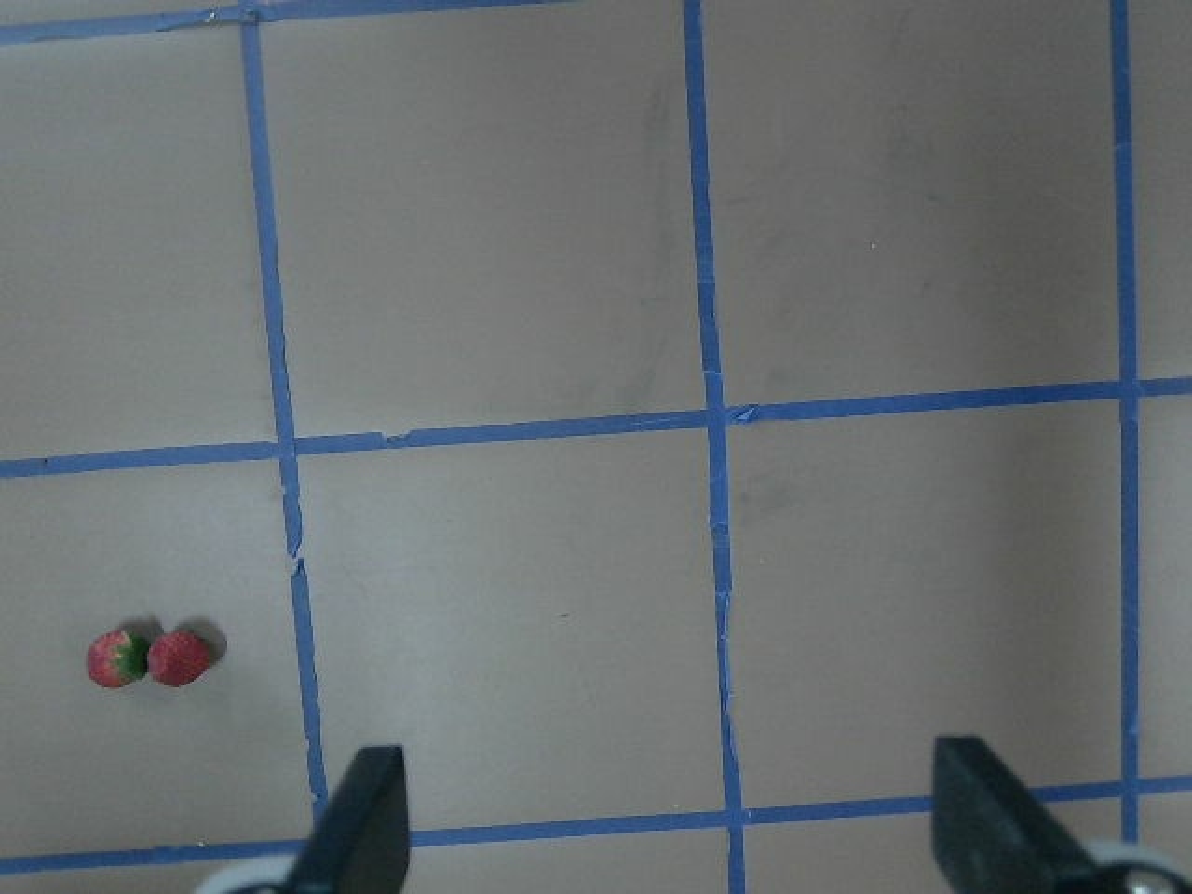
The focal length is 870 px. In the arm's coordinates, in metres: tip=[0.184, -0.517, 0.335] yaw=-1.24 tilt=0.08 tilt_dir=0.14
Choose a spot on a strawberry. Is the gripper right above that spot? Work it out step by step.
Strawberry: at (118, 652)
Where the gripper would land: (618, 536)
Gap right in the picture ≈ -0.277 m
Gap up in the picture ≈ -0.054 m
Picture right, in the arm's axes = (cos(yaw), sin(yaw)) = (cos(-1.24), sin(-1.24)) = (0.325, -0.946)
Picture up, in the arm's axes = (-sin(yaw), cos(yaw)) = (0.946, 0.325)
Move = gap right * picture right + gap up * picture up = -0.277 * (0.325, -0.946) + (-0.054) * (0.946, 0.325) = (-0.141, 0.244) m
Goal = tip + move = (0.184, -0.517) + (-0.141, 0.244) = (0.043, -0.273) m
Length of the move = sqrt((-0.141)^2 + 0.244^2) = 0.282 m
Lined up (within 0.02 m)? 0.282 >= 0.02, so no
